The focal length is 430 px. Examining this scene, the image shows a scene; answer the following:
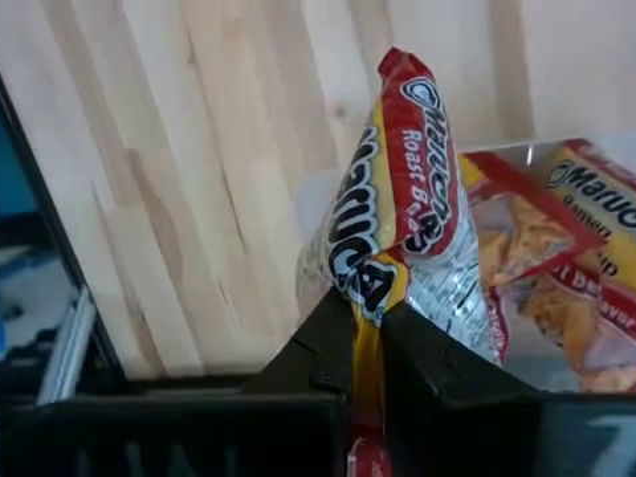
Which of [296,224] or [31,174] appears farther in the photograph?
[31,174]

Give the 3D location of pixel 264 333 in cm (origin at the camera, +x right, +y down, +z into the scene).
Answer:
(-4.6, 8.2, 37.6)

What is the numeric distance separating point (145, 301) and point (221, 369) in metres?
0.095

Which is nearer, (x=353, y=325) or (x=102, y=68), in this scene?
(x=353, y=325)

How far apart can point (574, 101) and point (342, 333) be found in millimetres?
260

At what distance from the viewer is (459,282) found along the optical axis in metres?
0.114

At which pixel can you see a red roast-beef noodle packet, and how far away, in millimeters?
(399,199), 105 millimeters

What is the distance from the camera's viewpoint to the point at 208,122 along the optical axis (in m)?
0.336

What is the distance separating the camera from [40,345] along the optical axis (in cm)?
45.4

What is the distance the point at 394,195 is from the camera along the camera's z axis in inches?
4.14

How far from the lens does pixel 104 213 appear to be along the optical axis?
1.278 ft

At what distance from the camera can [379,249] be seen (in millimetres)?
97

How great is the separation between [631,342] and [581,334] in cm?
2.4

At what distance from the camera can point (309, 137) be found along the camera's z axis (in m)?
0.317

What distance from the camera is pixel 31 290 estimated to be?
435 mm

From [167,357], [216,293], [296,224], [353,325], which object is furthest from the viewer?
[167,357]

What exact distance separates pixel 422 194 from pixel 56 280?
42.4 centimetres

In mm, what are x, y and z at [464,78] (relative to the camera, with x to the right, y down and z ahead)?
(94, -102, 277)
